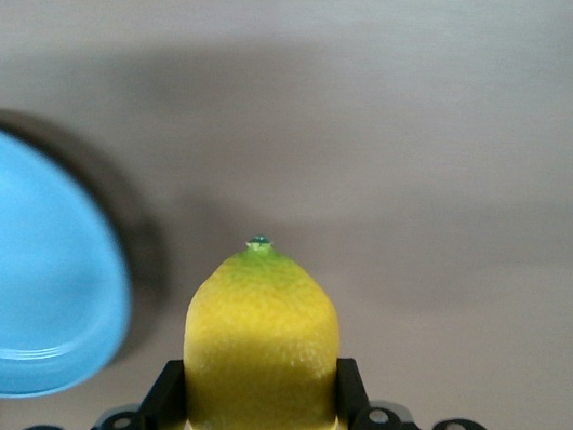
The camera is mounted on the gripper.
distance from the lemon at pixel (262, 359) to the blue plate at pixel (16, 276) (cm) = 21.2
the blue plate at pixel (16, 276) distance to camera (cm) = 26.5
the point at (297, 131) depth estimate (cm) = 23.3
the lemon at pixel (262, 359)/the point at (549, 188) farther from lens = point at (549, 188)
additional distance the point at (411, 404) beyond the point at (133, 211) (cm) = 4.7
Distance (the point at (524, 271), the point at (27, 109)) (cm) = 31.1
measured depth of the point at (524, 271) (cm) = 25.8
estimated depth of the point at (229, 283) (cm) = 14.4
